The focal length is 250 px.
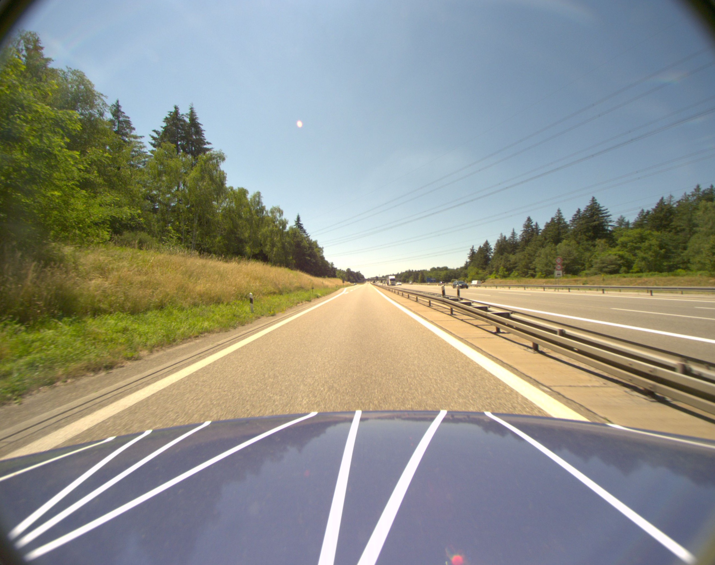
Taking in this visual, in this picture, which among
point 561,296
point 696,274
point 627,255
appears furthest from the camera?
point 627,255

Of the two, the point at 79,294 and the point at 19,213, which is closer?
the point at 79,294

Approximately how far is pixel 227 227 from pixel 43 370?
36.2 metres

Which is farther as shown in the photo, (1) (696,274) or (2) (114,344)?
(1) (696,274)

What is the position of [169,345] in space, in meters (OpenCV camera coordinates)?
(-4.77, 1.50, 6.31)

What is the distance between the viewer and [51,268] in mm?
6667

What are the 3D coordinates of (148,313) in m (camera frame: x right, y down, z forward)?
(-6.52, 0.87, 7.79)

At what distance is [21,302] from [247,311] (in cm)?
695

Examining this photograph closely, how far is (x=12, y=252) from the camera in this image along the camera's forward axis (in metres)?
6.61

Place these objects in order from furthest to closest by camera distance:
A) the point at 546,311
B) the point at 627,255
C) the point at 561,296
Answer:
1. the point at 627,255
2. the point at 561,296
3. the point at 546,311

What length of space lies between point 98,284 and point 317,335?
6200 mm

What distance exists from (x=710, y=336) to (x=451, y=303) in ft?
22.7

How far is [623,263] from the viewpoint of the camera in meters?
77.0

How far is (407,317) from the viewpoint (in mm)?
11596

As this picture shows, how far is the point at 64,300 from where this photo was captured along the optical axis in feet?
19.5

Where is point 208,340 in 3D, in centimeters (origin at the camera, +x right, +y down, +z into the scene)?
(-441, 162, 737)

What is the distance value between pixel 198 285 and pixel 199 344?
461 cm

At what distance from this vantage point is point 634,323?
8.83m

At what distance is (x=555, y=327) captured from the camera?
857 cm

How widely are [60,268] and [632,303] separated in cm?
2609

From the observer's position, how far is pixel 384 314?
12680mm

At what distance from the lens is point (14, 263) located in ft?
20.3

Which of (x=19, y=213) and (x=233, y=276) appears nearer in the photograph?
(x=19, y=213)
